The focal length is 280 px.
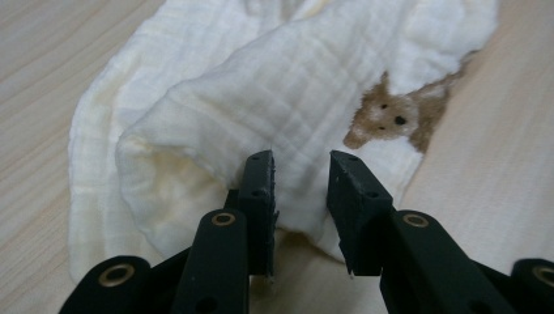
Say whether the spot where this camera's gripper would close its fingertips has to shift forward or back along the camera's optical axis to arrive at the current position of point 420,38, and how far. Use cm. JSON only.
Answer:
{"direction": "forward", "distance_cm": 2.6}

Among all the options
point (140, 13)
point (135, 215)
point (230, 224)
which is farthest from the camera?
point (140, 13)

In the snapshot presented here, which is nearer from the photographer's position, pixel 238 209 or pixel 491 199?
pixel 238 209

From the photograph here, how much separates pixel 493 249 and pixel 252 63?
0.12 metres

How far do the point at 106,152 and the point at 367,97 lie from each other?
0.11m

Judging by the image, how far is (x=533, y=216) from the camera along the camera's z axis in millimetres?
112

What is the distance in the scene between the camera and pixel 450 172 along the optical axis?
121 mm

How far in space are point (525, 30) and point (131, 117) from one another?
0.661ft

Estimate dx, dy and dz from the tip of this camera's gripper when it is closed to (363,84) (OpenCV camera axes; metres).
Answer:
(0.027, -0.038, 0.006)

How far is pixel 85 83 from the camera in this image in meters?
0.14

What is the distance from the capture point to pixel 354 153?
0.11 m

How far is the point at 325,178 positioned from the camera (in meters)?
0.10

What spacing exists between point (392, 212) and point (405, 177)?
50mm

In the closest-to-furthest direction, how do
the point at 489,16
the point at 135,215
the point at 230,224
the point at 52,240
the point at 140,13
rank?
1. the point at 230,224
2. the point at 135,215
3. the point at 52,240
4. the point at 489,16
5. the point at 140,13

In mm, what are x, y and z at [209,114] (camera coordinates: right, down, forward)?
(-23, -14, 96)

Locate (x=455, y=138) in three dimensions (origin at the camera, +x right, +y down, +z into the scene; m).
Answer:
(0.080, -0.009, 0.127)

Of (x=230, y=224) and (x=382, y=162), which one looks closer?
(x=230, y=224)

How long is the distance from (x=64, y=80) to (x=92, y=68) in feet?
0.05

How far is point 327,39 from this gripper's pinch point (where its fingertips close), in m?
0.06

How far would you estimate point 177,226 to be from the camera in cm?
9.6

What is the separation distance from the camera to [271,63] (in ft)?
0.34

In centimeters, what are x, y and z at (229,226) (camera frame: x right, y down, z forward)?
(-1.1, 1.6, 6.7)

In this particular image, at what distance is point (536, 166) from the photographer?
12.0cm

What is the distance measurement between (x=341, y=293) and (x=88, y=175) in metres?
0.10

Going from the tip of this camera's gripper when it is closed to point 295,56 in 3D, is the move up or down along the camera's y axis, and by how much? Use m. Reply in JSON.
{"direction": "up", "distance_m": 0.046}

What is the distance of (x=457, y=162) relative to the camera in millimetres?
122

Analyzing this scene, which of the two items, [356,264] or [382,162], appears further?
[382,162]
